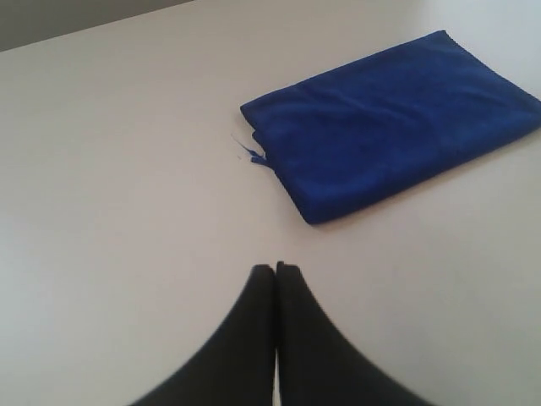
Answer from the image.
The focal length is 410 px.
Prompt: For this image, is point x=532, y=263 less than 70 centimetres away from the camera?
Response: yes

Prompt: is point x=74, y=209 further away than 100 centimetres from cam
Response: no

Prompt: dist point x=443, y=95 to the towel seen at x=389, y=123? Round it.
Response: About 8 centimetres, straight-line.

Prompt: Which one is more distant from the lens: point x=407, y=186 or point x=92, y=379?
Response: Point x=407, y=186 is farther.

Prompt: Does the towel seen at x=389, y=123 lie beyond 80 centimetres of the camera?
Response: no

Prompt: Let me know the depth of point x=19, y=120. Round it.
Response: I'd say 51 centimetres.

